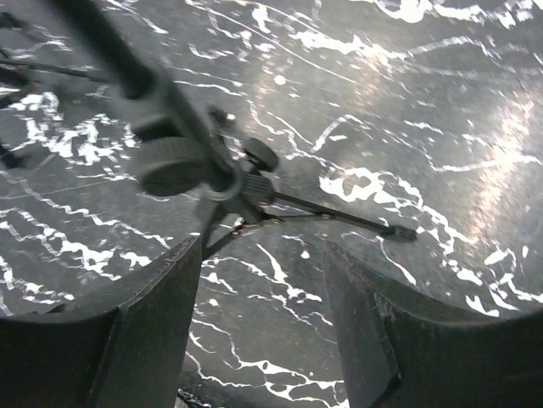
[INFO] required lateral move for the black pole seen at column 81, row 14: Left
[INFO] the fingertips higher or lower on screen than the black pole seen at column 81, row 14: Lower
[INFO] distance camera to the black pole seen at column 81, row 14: 6.7 cm
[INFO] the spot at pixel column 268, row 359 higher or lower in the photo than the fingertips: Lower
